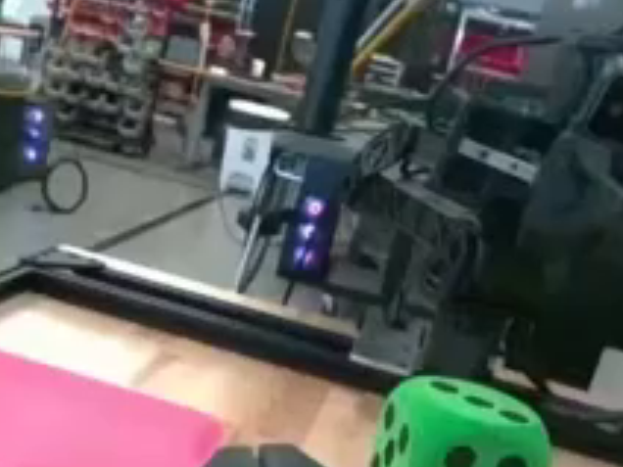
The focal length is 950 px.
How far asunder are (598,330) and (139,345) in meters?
0.535

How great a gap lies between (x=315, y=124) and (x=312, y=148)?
1.14 inches

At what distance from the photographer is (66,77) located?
197.96 inches

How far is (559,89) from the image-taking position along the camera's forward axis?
66.1 centimetres

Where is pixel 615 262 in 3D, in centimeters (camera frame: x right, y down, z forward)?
(17.0, 1.8, 57.2)

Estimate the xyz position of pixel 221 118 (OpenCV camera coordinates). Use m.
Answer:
(-0.496, -0.604, 5.135)

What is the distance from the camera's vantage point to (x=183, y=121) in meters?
5.149

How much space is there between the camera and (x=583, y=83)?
0.650 meters

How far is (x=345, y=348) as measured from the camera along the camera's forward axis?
0.811 metres

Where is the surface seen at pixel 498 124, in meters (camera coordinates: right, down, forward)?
(0.109, -0.064, 0.605)

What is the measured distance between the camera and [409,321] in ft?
2.797

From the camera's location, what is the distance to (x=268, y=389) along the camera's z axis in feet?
2.336

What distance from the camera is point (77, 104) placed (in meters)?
5.076

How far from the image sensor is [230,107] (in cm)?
472.1
